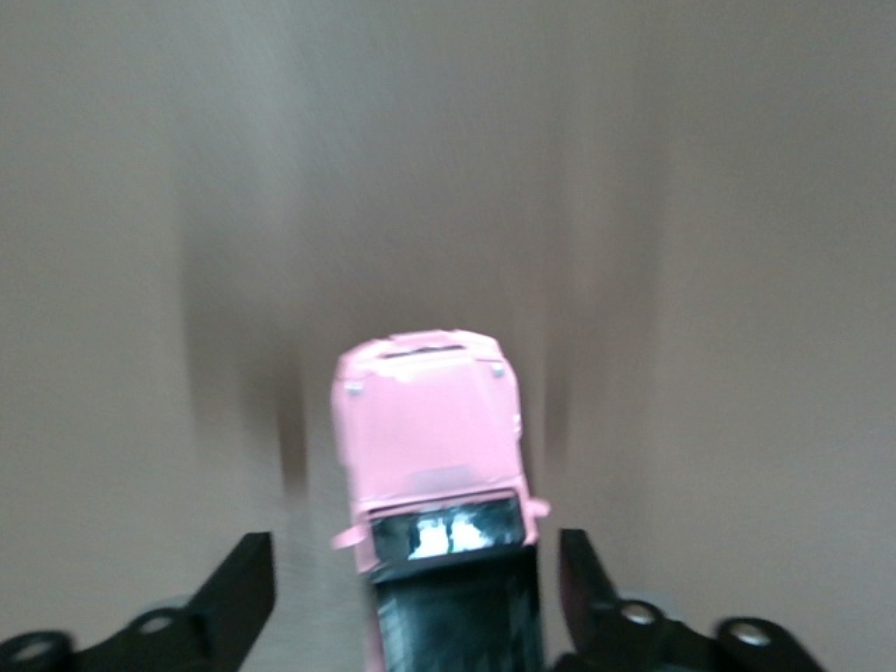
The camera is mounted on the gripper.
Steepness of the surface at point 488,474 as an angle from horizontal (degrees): 17°
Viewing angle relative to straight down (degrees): 10°
